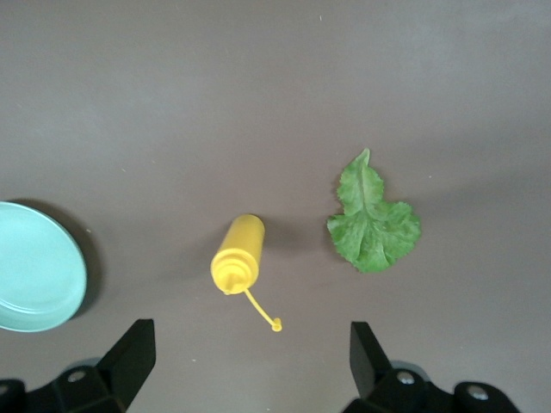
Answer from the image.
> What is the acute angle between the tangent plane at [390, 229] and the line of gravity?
86°
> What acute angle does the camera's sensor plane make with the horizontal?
15°
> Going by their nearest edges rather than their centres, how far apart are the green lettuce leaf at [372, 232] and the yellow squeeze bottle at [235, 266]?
8.5 centimeters
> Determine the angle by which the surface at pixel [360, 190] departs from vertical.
72°
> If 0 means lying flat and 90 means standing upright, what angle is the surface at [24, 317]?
35°
